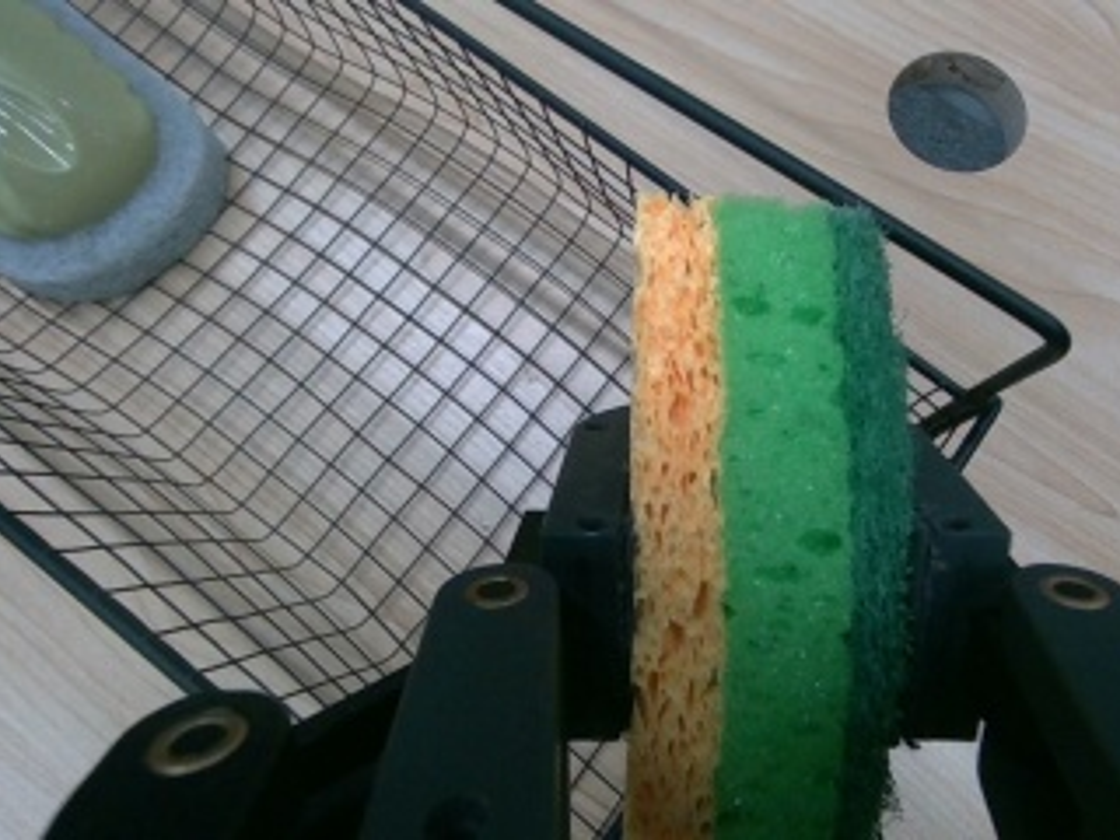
Give your best guess for how wide the round grey cap at pixel (957, 110) is. Use cm.
5.1 cm.
The round grey cap at pixel (957, 110) — depth in cm?
27.3 cm.
In three-dimensional space, how far apart are the round grey cap at pixel (957, 110) and the sponge at pixel (768, 334) in cm?
24.0 cm.
